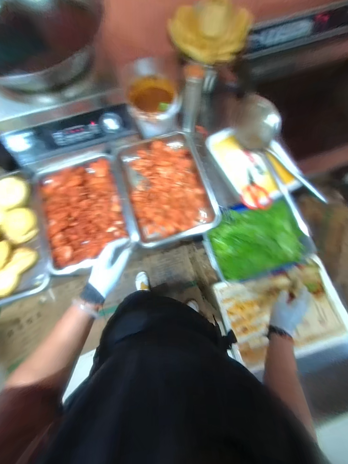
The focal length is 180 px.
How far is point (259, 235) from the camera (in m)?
0.64
